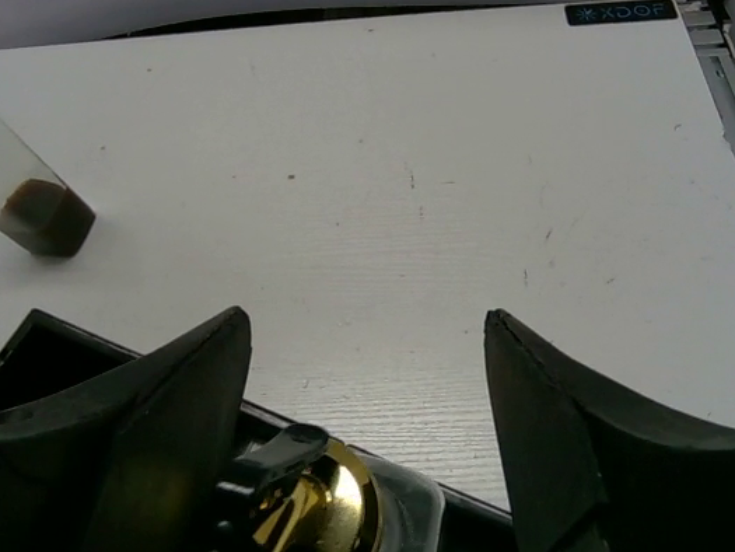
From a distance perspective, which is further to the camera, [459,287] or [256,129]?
[256,129]

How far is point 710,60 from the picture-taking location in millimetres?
530

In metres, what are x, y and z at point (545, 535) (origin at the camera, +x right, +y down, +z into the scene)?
(0.031, 0.045, 0.095)

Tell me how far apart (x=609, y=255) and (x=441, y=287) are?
0.14m

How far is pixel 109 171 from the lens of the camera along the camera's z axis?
0.54 metres

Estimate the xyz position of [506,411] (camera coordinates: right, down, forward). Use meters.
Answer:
(0.031, 0.030, 0.123)

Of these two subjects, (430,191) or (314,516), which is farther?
(430,191)

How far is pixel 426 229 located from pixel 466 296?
71 millimetres

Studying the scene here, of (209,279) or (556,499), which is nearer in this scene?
(556,499)

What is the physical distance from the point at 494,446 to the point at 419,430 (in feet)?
0.17

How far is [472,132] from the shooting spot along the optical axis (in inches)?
19.75

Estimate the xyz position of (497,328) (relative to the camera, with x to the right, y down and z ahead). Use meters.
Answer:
(0.033, 0.013, 0.136)

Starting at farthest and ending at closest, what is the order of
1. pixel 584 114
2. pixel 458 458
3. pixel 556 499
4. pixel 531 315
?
pixel 584 114 > pixel 531 315 > pixel 458 458 > pixel 556 499

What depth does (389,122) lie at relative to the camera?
52.2 centimetres

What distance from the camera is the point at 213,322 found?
130 mm

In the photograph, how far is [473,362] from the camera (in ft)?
1.31

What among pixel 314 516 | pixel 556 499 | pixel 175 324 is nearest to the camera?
pixel 556 499

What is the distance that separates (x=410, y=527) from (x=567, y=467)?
109 mm

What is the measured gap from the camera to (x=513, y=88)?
52.0cm

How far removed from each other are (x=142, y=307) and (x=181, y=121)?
0.21m

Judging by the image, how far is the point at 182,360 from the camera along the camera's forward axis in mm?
104

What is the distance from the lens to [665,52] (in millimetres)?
515

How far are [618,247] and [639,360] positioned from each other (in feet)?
0.31
